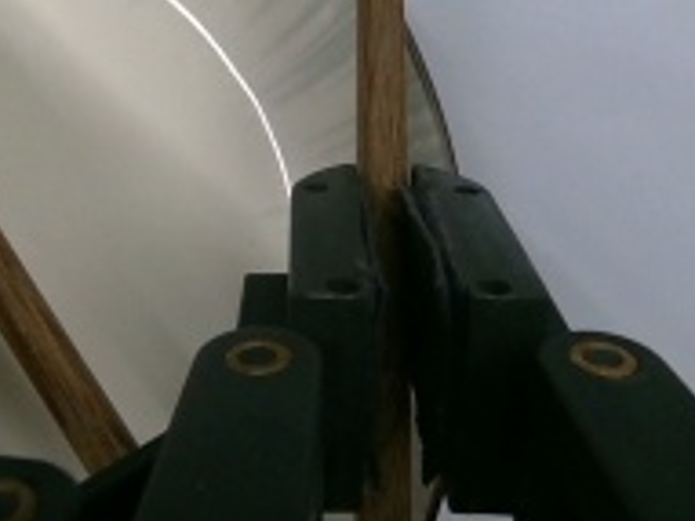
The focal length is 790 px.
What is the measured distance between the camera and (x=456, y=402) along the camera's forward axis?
3.12 inches

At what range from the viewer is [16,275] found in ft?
0.395

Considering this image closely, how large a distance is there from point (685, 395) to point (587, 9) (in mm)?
111

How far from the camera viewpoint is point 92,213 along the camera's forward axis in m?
0.128

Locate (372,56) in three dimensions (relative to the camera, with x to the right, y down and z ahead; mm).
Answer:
(3, -26, 100)

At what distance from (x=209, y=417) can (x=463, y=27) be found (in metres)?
0.111

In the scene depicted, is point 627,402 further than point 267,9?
No

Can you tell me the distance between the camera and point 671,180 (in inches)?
6.21

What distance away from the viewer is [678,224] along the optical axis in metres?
0.157

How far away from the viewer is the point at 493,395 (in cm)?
7.9

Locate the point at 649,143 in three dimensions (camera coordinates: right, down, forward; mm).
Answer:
(60, -23, 158)

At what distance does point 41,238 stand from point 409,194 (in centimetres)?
6.4

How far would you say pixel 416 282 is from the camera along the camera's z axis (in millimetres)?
92

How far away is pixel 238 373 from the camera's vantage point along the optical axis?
2.74 inches

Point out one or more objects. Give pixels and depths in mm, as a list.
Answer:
- plate (147, 1): 129 mm

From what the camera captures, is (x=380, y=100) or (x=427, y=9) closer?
(x=380, y=100)

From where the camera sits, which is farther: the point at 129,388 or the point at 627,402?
the point at 129,388

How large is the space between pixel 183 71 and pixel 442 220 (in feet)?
0.200
